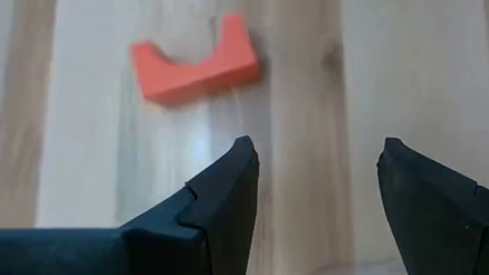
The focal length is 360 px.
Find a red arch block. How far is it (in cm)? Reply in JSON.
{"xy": [193, 70], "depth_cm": 18.0}
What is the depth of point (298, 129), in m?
0.206
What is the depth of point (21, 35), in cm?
21.6
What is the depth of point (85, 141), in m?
0.205
